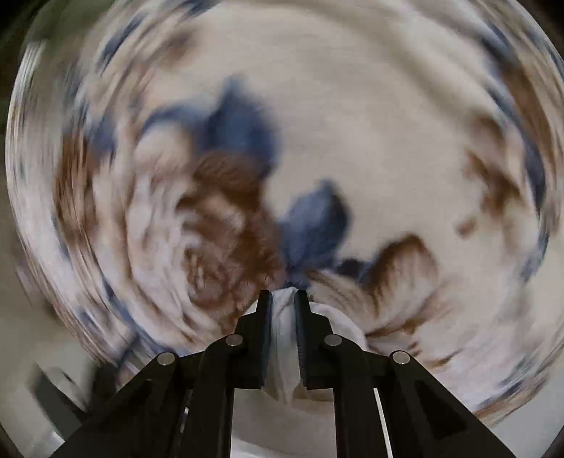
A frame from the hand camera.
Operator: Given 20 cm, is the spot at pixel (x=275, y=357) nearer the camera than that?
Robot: yes
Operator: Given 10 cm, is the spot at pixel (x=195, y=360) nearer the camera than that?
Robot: yes
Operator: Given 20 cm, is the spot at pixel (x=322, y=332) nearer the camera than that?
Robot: yes
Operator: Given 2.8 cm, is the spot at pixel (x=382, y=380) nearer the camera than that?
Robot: no
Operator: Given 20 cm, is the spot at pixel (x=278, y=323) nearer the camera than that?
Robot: yes
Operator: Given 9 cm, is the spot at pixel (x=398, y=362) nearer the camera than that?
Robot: yes
